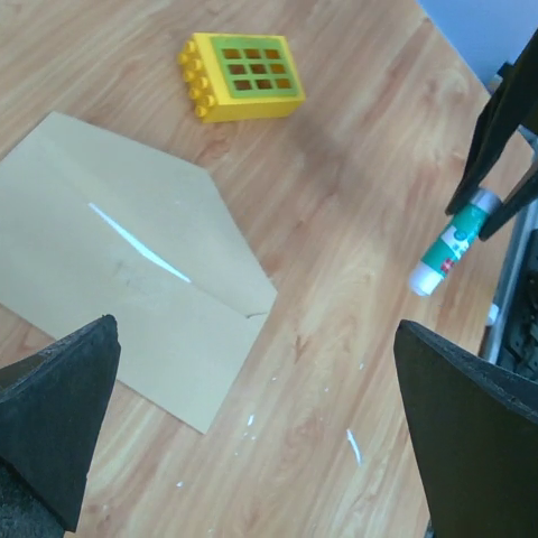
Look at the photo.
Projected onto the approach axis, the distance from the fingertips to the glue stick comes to 12.2 cm.
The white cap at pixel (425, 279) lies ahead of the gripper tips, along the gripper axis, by 11.1 cm.
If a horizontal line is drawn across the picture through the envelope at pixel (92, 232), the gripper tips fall below it.
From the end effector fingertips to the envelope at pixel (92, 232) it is 22.6 cm.
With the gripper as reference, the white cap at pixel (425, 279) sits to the right.
